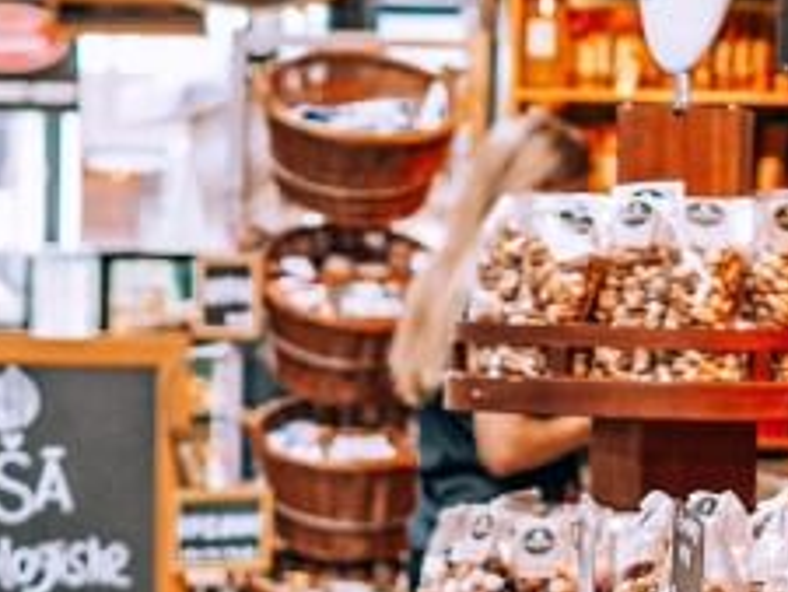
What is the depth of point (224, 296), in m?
13.969
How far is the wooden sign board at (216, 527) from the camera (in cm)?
1076.6
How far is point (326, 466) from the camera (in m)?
8.617
